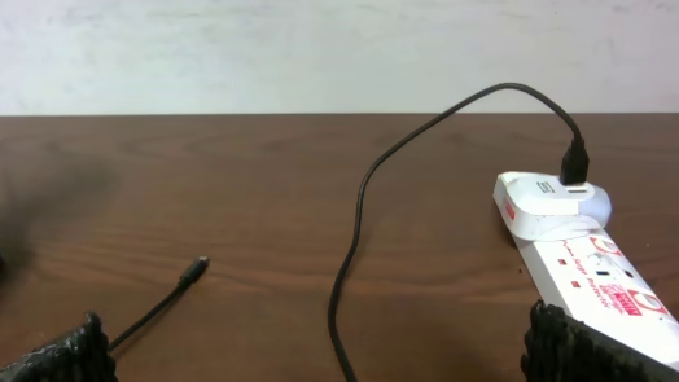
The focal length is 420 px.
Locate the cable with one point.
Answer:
[341, 280]

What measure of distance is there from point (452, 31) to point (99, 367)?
0.559m

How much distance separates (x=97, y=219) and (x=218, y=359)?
22.5 cm

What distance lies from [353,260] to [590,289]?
6.53 inches

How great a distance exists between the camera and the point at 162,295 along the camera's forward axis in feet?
1.029

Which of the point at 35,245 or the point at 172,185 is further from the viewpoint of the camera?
the point at 172,185

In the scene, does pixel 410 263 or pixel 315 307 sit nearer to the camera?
pixel 315 307

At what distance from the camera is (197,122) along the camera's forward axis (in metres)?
0.598

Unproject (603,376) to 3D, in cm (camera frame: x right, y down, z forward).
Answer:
(4.6, 3.2, 7.5)

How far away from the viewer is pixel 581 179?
0.329 m

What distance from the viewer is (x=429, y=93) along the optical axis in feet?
1.948

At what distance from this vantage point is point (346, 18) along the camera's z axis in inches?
21.47

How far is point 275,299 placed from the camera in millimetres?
311

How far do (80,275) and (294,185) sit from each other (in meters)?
0.216

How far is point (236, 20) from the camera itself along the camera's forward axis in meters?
0.549

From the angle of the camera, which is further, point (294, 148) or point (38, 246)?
point (294, 148)

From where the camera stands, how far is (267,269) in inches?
13.32

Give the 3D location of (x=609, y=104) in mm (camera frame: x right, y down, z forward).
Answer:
(363, -117, 594)
